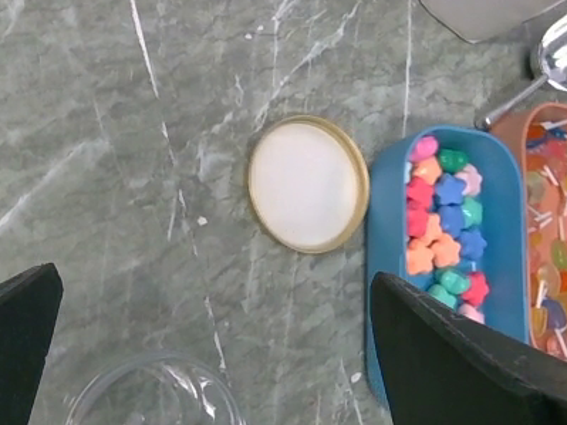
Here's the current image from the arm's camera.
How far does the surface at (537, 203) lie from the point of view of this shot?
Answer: around 43.4 centimeters
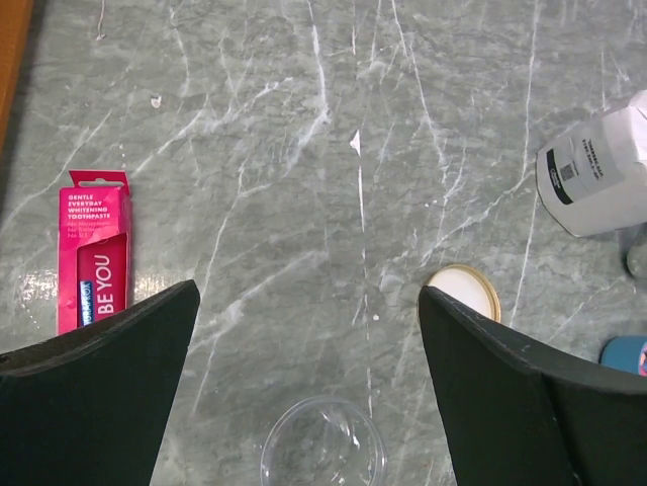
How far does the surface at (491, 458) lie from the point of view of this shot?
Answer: around 8.5 centimeters
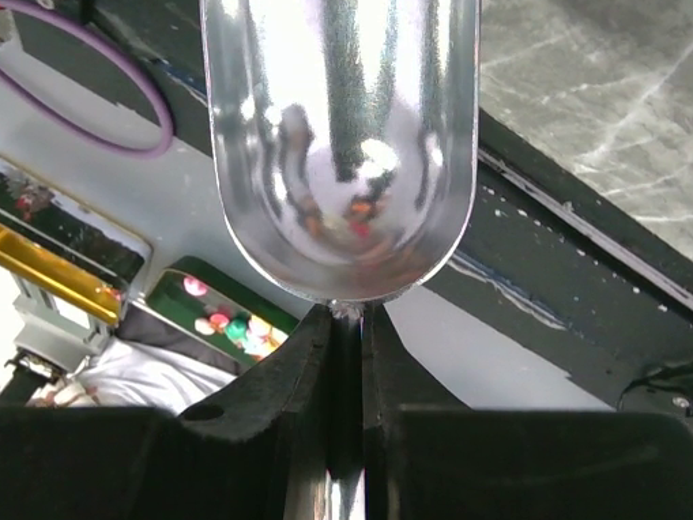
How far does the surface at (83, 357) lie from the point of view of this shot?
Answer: around 90.7 centimeters
